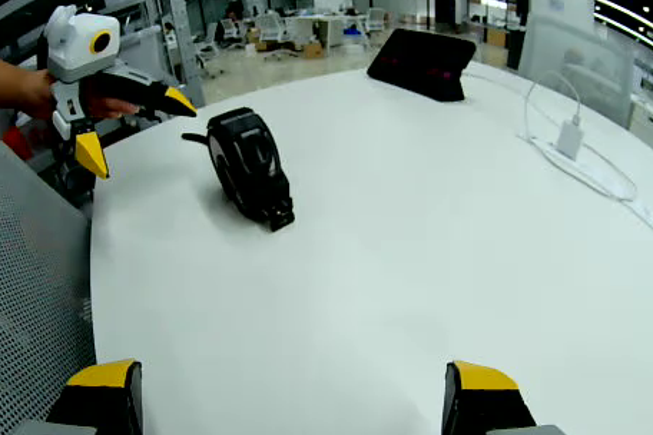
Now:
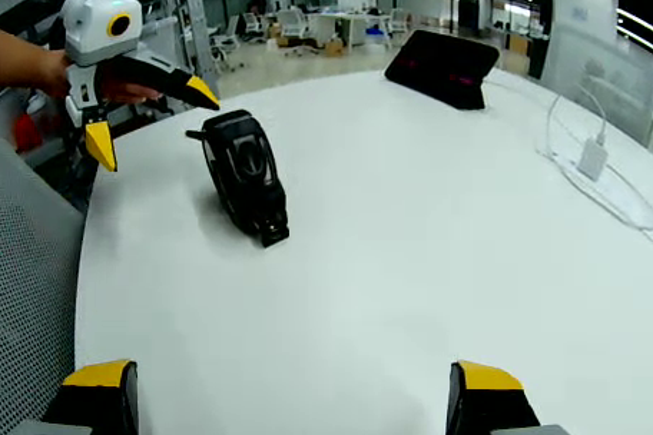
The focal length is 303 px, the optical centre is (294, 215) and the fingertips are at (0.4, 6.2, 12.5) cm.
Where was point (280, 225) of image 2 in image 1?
[286, 210]
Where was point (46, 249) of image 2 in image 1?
[54, 250]
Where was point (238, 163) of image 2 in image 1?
[246, 155]
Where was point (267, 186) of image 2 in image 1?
[271, 176]
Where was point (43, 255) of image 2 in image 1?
[52, 255]
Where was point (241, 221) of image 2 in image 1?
[249, 209]
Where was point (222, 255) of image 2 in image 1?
[232, 242]
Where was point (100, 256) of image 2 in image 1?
[110, 253]
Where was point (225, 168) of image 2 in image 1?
[233, 160]
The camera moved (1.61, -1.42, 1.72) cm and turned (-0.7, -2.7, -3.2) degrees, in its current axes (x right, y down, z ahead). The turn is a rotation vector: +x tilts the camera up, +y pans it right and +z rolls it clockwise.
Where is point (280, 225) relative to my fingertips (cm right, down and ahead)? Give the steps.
In image 1: (286, 210)
Lens distortion: small
With the camera's turn undone = (286, 210) rotated by (0.7, 2.7, 3.2) degrees = (301, 206)
Shift in x = 301 - 280 = 21 px
Pixels from centre = 301 - 294 = 7 px
Depth = (focal length * move right - pixels from centre * move ahead) / shift = (303 * 1.61 - 7 * 1.72) / 21 = (487.83 - 12.04) / 21 = 475.79 / 21 = 22.7 cm
Right of the camera = (x - centre x) * depth / focal length = (280 - 294) * 22.7 / 303 = -1.0 cm
Down from the camera = (y - centre y) * depth / focal length = (225 - 215) * 22.7 / 303 = 0.7 cm
Offset = (right, down, depth) - fingertips = (-1.0, 0.7, 22.7) - (0.4, 6.2, 12.5) = (-1.4, -5.5, 10.2) cm
Is that point where the fingertips would close? no
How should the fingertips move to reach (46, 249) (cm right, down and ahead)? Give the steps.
In image 1: (54, 250)
Lens distortion: too large to triangulate
Estimated depth: about 22.2 cm
Right of the camera: about -24.2 cm
Down from the camera: about 3.3 cm
Offset = (right, down, depth) - fingertips = (-24.2, 3.3, 22.2) - (0.4, 6.2, 12.5) = (-24.6, -2.9, 9.7) cm
Is that point where the fingertips would close? no
